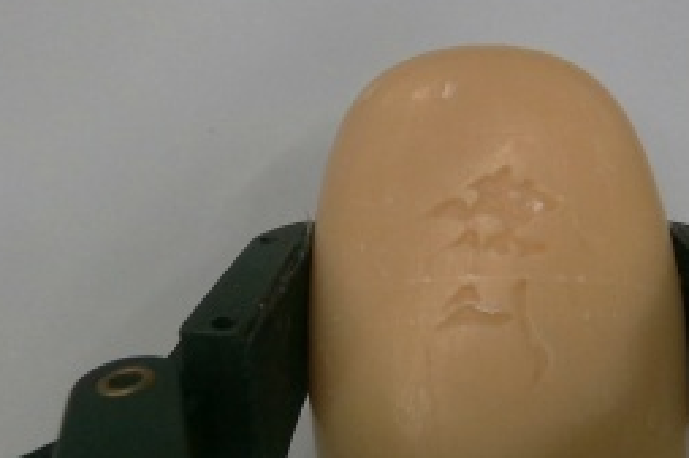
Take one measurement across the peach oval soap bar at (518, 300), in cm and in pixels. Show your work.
True span ≈ 5.2 cm
Endpoints: (313, 300), (679, 300)
Apparent span = 679 − 313 = 366 px
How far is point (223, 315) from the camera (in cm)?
7.0
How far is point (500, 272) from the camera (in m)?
0.077
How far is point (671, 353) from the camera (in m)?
0.081
